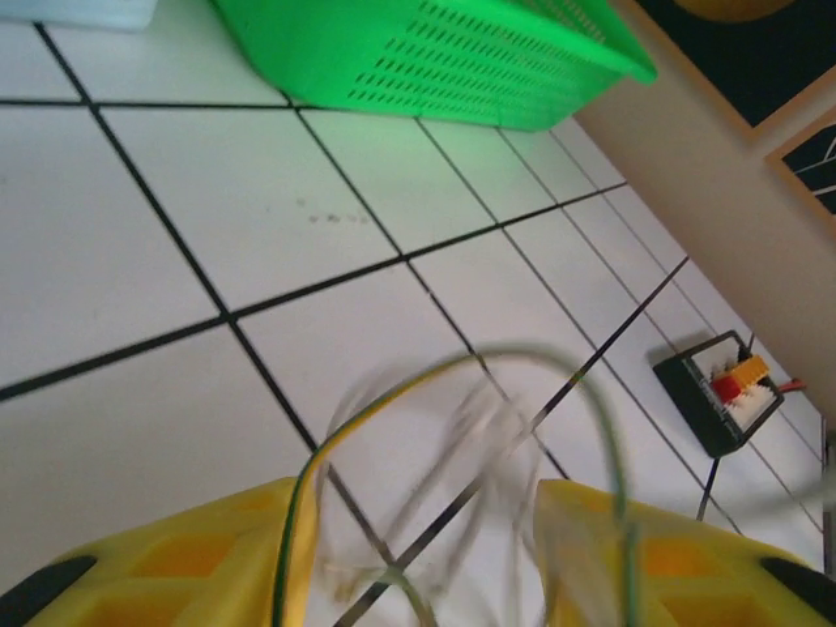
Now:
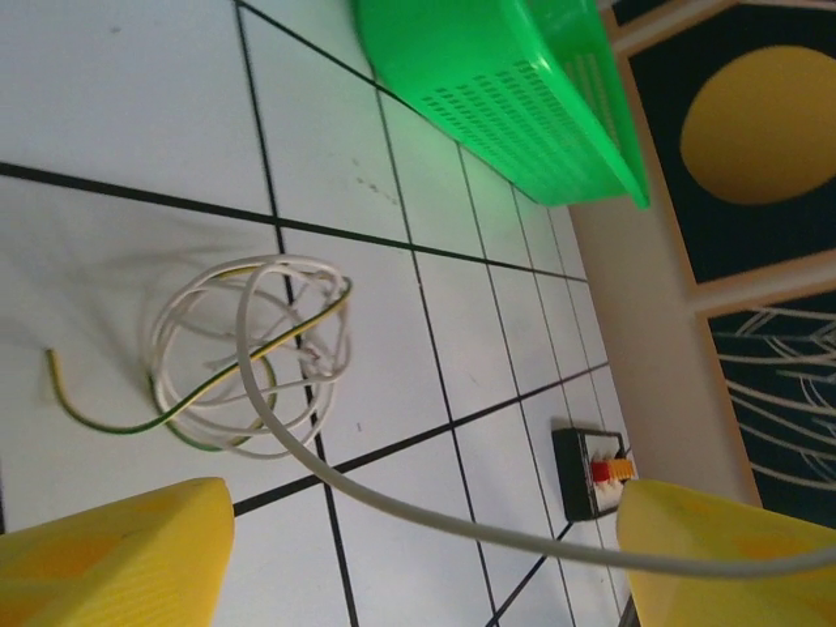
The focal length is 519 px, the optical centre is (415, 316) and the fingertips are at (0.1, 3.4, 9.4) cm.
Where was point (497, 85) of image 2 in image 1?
[414, 41]
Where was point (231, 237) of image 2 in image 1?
[183, 361]
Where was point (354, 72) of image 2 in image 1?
[262, 107]
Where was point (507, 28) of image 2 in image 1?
out of view
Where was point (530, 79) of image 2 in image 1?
[445, 15]
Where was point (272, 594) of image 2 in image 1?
out of view
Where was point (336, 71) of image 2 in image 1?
[240, 117]
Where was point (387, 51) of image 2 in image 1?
[285, 68]
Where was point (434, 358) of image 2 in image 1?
[477, 363]
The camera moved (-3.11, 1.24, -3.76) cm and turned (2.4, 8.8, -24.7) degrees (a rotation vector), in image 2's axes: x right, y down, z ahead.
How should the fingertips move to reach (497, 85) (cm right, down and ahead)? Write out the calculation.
In image 1: (414, 41)
Lens distortion: small
With the camera's turn undone = (414, 41) rotated by (-2.4, -8.8, 24.7) degrees = (445, 76)
Disparity in x = 445 - 497 = -52 px
Pixels from centre = 445 - 415 = 30 px
Depth = (focal length * move right - pixels from centre * move ahead) / disparity = (519 * (-3.11) - 30 * (-3.76)) / (-52) = (-1614.09 - (-112.8)) / (-52) = -1501.29 / (-52) = 28.9 cm
Right of the camera = (x - centre x) * depth / focal length = (497 - 415) * 28.9 / 519 = 4.6 cm
Down from the camera = (y - centre y) * depth / focal length = (85 - 316) * 28.9 / 519 = -12.9 cm
Offset = (right, down, depth) - fingertips = (4.6, -12.9, 28.9) - (0.1, 3.4, 9.4) = (4.5, -16.3, 19.5) cm
If I closed now, would that point be between the fingertips? no
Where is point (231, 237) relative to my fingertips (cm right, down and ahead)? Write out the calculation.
In image 1: (183, 361)
Lens distortion: small
With the camera's turn undone = (183, 361) rotated by (-2.4, -8.8, 24.7) degrees = (80, 259)
Disparity in x = 80 - 231 = -151 px
Pixels from centre = 80 - 415 = -335 px
Depth = (focal length * move right - pixels from centre * move ahead) / disparity = (519 * (-3.11) - (-335) * (-3.76)) / (-151) = (-1614.09 - 1259.6) / (-151) = -2873.69 / (-151) = 19.0 cm
Right of the camera = (x - centre x) * depth / focal length = (231 - 415) * 19.0 / 519 = -6.7 cm
Down from the camera = (y - centre y) * depth / focal length = (237 - 316) * 19.0 / 519 = -2.9 cm
Offset = (right, down, depth) - fingertips = (-6.7, -2.9, 19.0) - (0.1, 3.4, 9.4) = (-6.8, -6.3, 9.6) cm
If I closed now, would that point be between the fingertips? no
